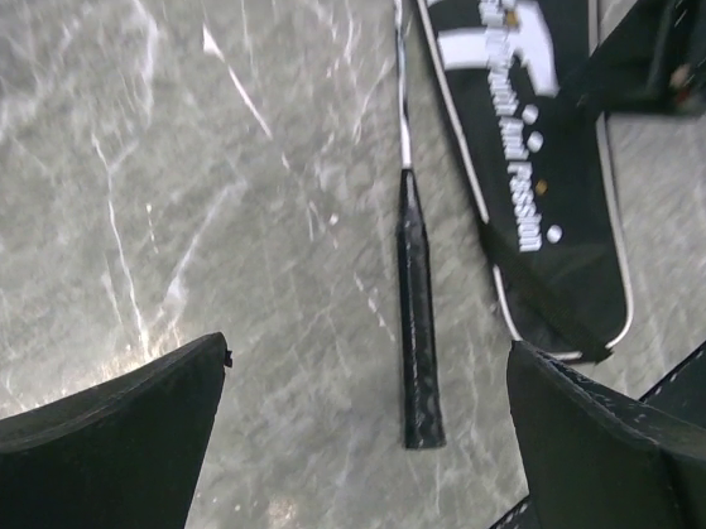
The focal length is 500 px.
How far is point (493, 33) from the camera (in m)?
0.402
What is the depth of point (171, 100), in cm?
35.4
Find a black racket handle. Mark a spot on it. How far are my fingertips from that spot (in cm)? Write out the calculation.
Where the fingertips would meet: pixel (365, 348), depth ≈ 14.9 cm
Black racket handle: pixel (421, 390), depth ≈ 34.3 cm
Ahead = object depth − fingertip depth = 34.3 − 14.9 = 19.4 cm
Right of the fingertips ≈ 3.1 cm
Down from the fingertips ≈ 5.2 cm
Total distance = √(ahead² + right² + down²) = √(19.4² + 3.1² + 5.2²) = 20.3 cm
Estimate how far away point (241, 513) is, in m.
0.320
